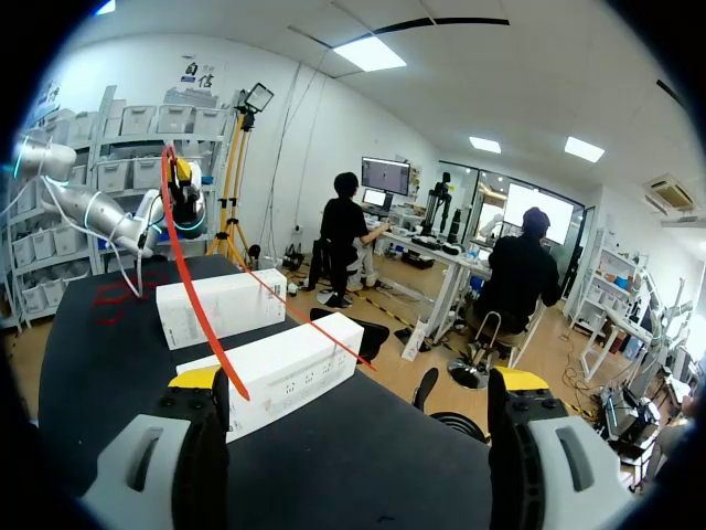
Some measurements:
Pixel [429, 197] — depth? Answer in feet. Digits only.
13
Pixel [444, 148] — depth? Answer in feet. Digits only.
16
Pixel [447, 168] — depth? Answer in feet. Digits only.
18
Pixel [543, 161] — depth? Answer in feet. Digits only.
10
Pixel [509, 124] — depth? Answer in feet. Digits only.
8
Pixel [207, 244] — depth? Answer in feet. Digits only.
7
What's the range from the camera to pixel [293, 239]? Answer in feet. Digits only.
10
